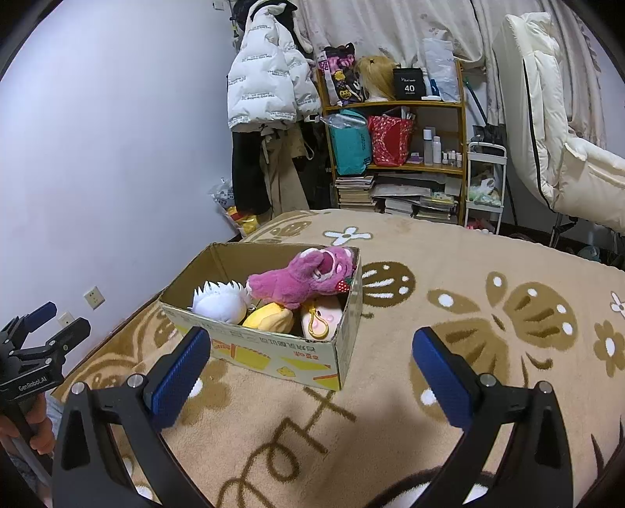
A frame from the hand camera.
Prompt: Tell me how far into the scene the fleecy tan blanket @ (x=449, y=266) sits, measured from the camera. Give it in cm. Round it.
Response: 40 centimeters

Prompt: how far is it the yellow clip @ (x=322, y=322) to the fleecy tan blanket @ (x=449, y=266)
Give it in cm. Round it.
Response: 28 centimeters

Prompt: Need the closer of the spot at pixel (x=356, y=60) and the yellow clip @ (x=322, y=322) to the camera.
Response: The yellow clip @ (x=322, y=322)

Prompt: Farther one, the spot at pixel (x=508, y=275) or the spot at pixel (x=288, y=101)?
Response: The spot at pixel (x=288, y=101)

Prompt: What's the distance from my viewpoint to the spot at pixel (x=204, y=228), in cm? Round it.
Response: 128 centimeters

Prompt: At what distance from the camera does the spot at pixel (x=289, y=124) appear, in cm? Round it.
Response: 106 centimeters

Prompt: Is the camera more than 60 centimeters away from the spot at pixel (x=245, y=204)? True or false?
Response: True

